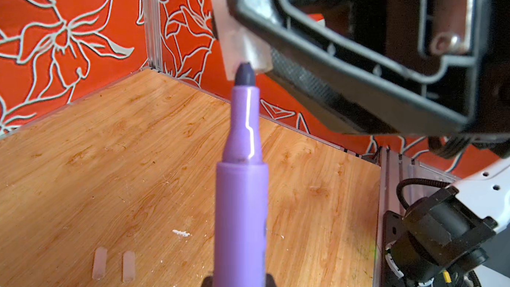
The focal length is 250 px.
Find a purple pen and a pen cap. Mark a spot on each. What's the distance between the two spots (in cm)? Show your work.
Purple pen: at (242, 170), depth ≈ 6.3 cm
Pen cap: at (244, 47), depth ≈ 7.6 cm
Gap in the image plane ≈ 3.4 cm
Depth gap = 7.6 - 6.3 = 1.3 cm
Total distance = sqrt(gap in the image plane^2 + depth gap^2) = sqrt(3.4^2 + 1.3^2) = 3.6 cm
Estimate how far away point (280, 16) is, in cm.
7.2
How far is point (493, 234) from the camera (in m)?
0.283
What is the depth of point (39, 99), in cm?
56.5
